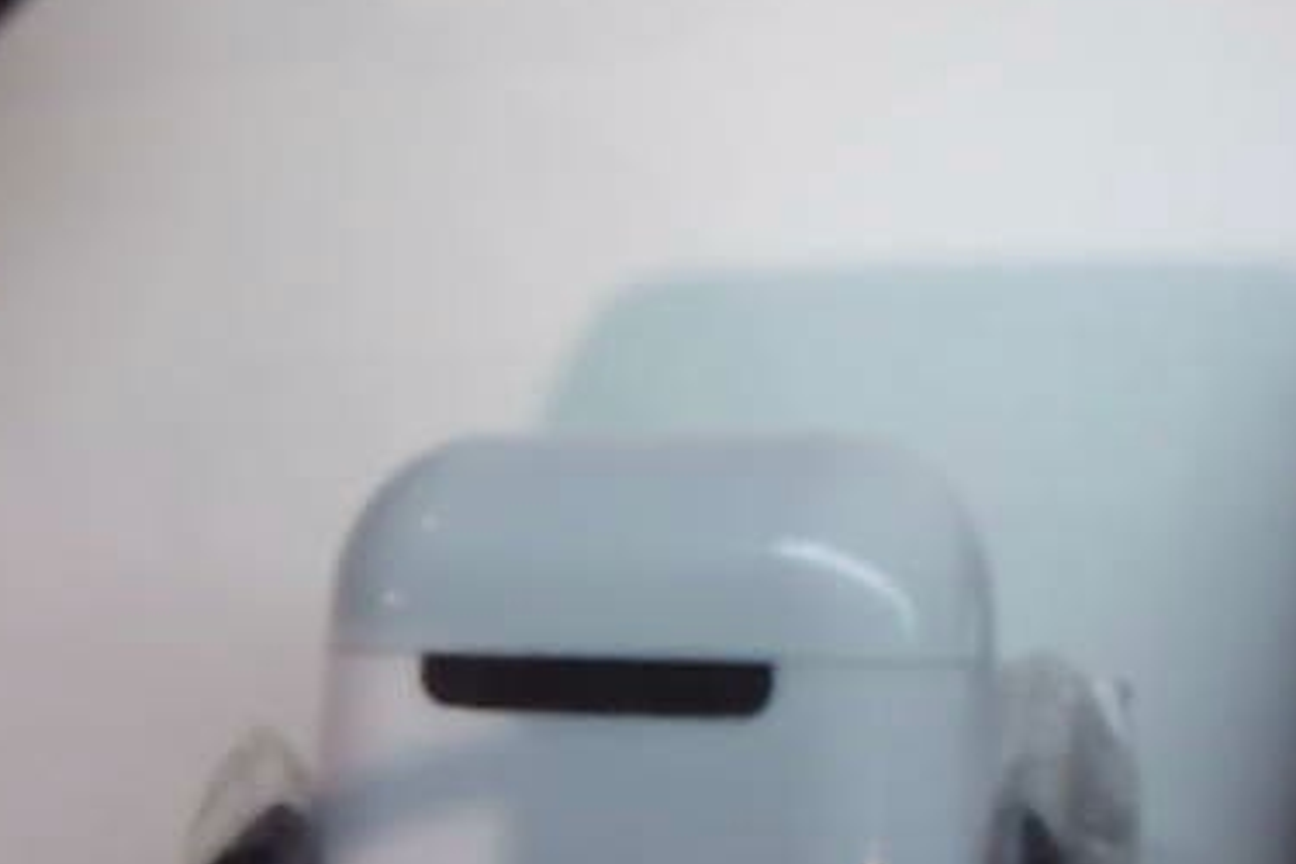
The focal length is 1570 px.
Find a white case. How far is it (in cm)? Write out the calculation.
Pixel: (661, 751)
Endpoints: (323, 746), (997, 746)
Apparent span = 997 - 323 = 674 px
Actual span ≈ 3.9 cm
Distance from the camera = focal length * actual span / apparent span = 1570 * 3.9 / 674 = 9.1 cm
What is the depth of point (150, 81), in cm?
18.1
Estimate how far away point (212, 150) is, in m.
0.175
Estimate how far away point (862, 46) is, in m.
0.162
